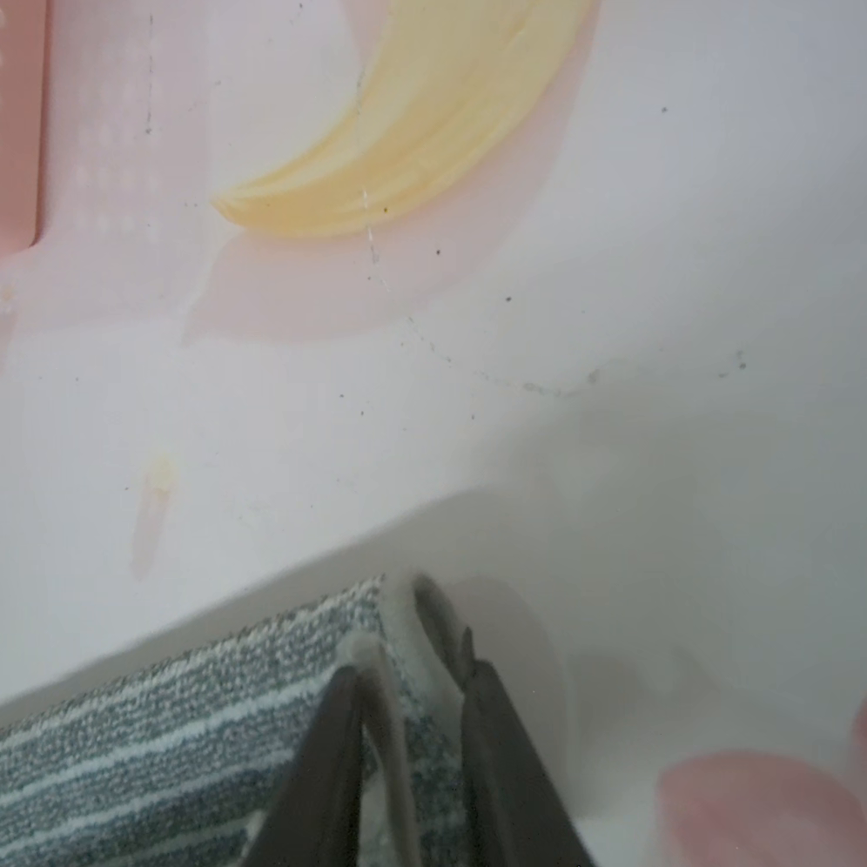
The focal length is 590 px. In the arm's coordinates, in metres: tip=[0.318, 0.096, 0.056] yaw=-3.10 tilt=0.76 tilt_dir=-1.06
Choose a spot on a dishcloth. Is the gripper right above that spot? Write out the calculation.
Dishcloth: at (120, 759)
Going straight down, the gripper lands at: (484, 642)
Error right in the picture ~ -0.092 m
Error up in the picture ~ -0.032 m
Picture right, in the arm's axes = (cos(yaw), sin(yaw)) = (cos(-3.10), sin(-3.10)) = (-0.999, -0.042)
Picture up, in the arm's axes = (-sin(yaw), cos(yaw)) = (0.042, -0.999)
Move = error right * picture right + error up * picture up = -0.092 * (-0.999, -0.042) + (-0.032) * (0.042, -0.999) = (0.091, 0.036) m
New position = tip + move = (0.318, 0.096) + (0.091, 0.036) = (0.409, 0.132) m
Length of the move = sqrt(0.091**2 + 0.036**2) = 0.098 m
Lined up (within 0.02 m)? 0.098 >= 0.02, so no
